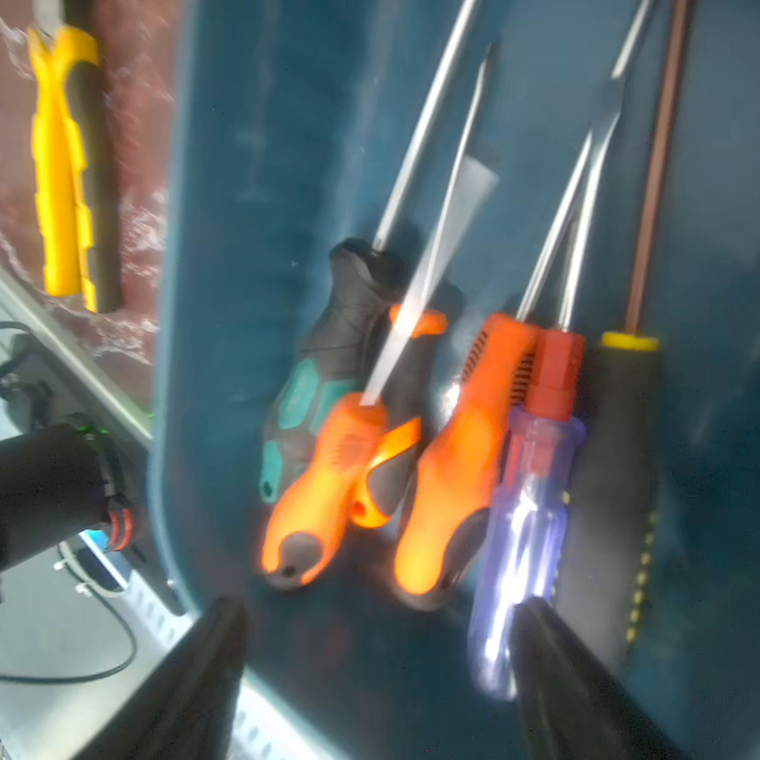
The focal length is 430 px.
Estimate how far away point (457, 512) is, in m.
0.136
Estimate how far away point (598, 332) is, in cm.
13.0
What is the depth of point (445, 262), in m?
0.142
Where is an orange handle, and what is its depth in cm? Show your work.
Location: (307, 524)
Edge pixels: (281, 589), (359, 395)
Size in the image = sqrt((359 - 281)^2 + (589 - 395)^2) = 209 px
Actual size: about 7.3 cm
Distance from the camera = focal length * actual size / size in the image = 430 * 7.3 / 209 = 15.0 cm
